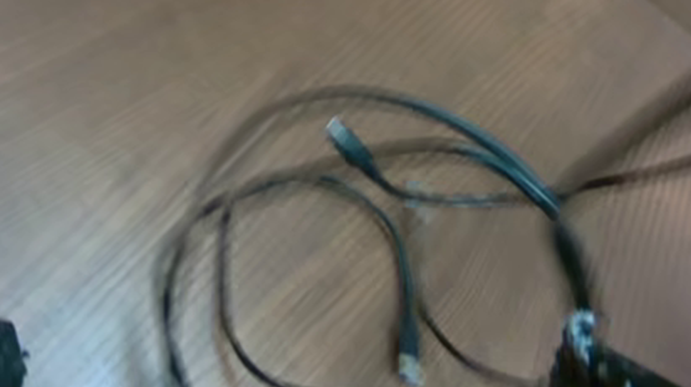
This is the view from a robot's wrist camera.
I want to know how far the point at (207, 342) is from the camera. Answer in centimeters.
About 31.0 cm.
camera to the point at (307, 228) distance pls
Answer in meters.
About 0.378 m.
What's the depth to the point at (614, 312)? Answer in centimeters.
About 46.5 cm.
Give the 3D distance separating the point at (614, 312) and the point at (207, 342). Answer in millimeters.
About 333 mm.
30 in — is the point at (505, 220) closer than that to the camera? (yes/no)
Yes.
